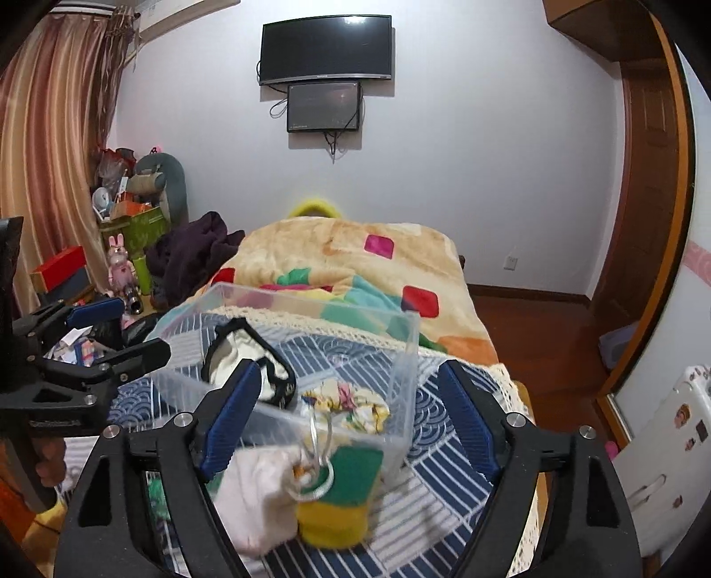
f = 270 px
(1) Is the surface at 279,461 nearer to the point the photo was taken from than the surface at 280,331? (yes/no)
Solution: yes
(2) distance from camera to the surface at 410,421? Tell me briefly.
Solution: Roughly 16.8 cm.
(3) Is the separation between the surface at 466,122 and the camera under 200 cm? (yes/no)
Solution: yes
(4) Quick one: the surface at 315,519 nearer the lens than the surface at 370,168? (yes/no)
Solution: yes
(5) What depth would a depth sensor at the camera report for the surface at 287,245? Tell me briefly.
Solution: 78.4 cm or so.
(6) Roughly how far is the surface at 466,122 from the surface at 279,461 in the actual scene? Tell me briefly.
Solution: About 165.3 cm, straight-line.
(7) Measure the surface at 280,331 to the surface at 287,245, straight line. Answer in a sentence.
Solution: I get 47.3 cm.
